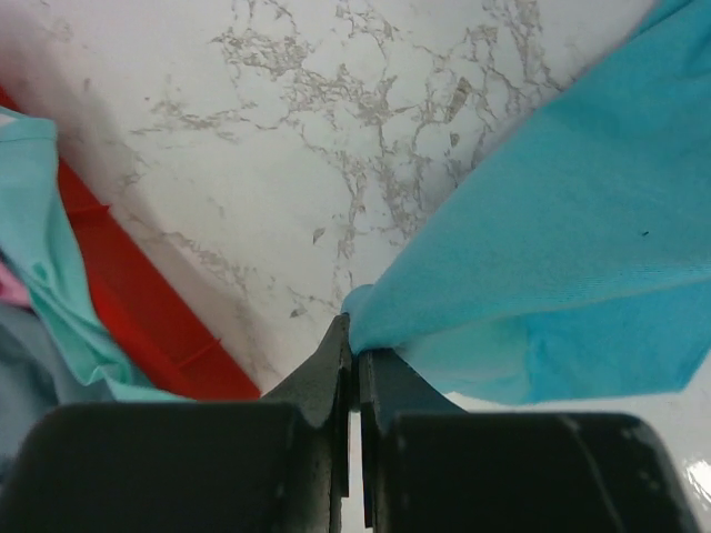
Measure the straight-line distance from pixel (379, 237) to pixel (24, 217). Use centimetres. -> 22.9 centimetres
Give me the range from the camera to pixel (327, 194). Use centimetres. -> 29.7 centimetres
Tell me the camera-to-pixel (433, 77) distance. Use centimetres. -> 25.4 centimetres
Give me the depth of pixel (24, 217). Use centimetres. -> 27.6 centimetres
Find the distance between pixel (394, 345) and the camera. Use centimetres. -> 11.5 centimetres
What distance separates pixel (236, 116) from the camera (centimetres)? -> 30.5 centimetres
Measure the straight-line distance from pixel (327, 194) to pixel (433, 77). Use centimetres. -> 10.0 centimetres
